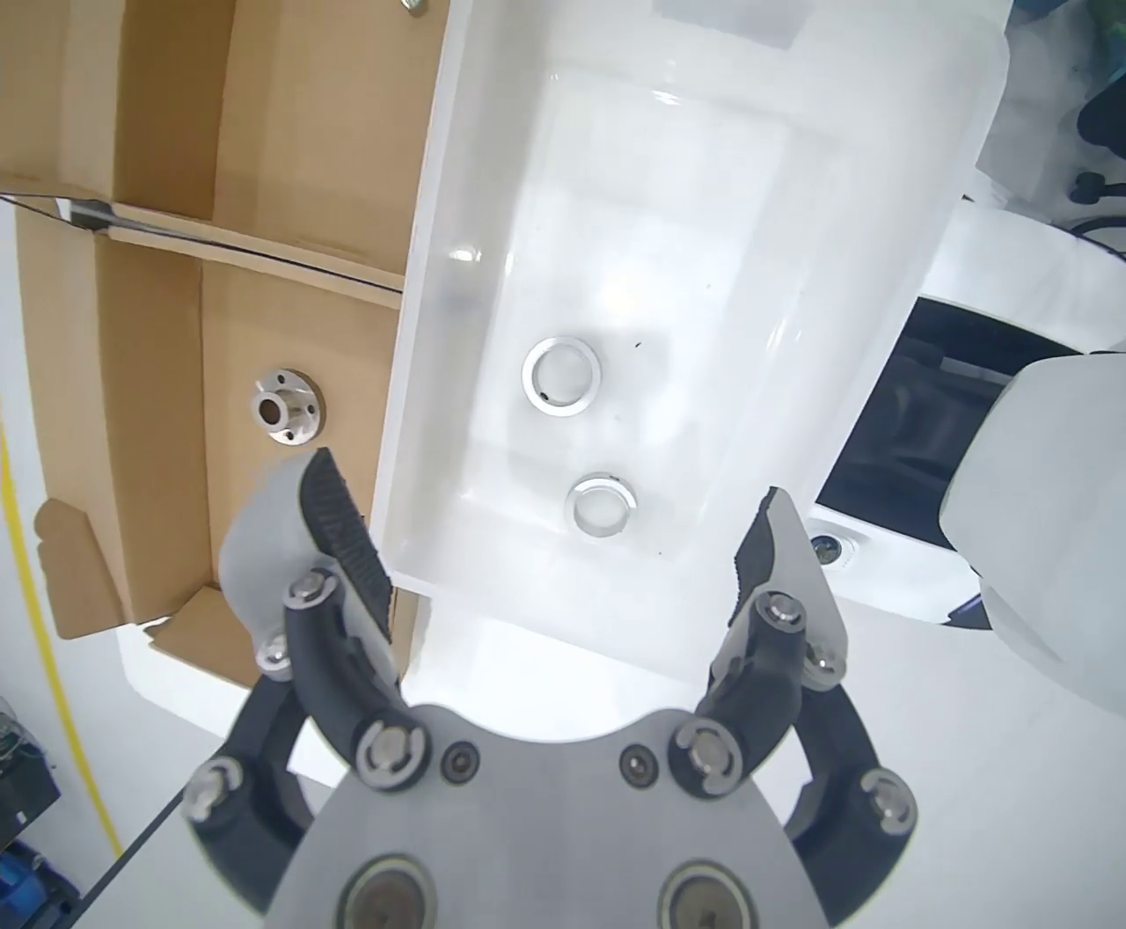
Question: What depth does the camera see the metal flange at (288, 407) at, in centimetres? Leave out the unit.
Answer: 29.4

Question: Could you tell me whether the metal flange at (288, 407) would fit into a gap 2 centimeters wide?
Answer: no

